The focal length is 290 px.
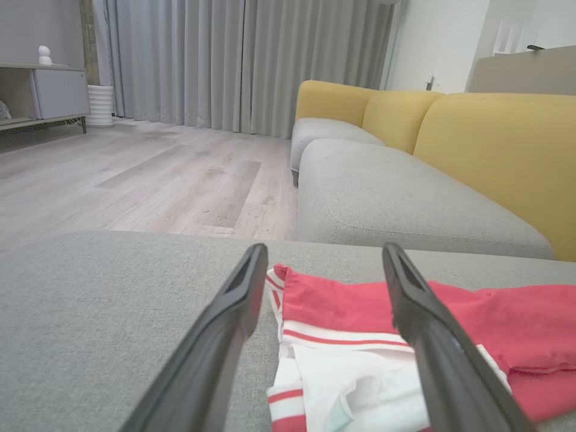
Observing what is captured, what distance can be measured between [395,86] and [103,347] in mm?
3174

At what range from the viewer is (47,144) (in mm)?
2156

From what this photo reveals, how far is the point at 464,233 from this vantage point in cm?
57.8

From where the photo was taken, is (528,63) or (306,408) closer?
(306,408)

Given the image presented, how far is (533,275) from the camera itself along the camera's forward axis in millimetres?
363

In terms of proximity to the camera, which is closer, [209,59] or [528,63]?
[528,63]

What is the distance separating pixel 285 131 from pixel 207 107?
928mm

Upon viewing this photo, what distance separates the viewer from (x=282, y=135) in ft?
11.885

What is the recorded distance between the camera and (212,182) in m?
1.780

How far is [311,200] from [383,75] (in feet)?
10.303

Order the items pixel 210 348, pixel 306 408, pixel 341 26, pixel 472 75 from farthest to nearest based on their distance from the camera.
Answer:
pixel 341 26
pixel 472 75
pixel 306 408
pixel 210 348

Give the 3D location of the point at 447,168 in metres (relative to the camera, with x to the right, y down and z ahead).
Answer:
(0.681, -0.203, 1.186)

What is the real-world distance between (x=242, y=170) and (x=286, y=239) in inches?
39.53

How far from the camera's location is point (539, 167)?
71.5 cm

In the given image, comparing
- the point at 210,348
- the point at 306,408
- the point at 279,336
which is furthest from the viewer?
the point at 279,336

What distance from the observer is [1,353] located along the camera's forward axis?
8.33 inches

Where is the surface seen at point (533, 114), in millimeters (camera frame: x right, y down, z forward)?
(722, -303, 783)

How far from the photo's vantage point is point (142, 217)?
1272 mm

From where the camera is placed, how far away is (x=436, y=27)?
206.7 centimetres

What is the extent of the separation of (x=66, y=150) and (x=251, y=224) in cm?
155.9

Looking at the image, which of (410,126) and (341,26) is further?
(341,26)

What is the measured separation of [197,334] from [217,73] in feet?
12.319

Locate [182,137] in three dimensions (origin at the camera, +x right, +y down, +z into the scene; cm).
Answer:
(-98.0, -73.1, 289.2)
